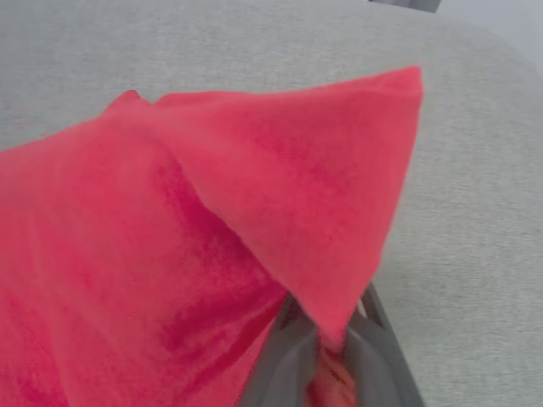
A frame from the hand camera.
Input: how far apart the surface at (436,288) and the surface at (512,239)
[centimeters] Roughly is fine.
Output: 6 centimeters
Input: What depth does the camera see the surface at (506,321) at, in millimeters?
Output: That's 208 millimeters.
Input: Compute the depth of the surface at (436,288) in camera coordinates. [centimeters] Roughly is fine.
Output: 22 centimeters, roughly.
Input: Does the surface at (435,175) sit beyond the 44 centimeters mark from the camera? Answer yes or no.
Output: No.
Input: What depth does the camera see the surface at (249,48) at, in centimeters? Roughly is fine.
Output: The surface at (249,48) sits about 31 centimeters away.
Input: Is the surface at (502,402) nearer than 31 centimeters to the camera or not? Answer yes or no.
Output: Yes.
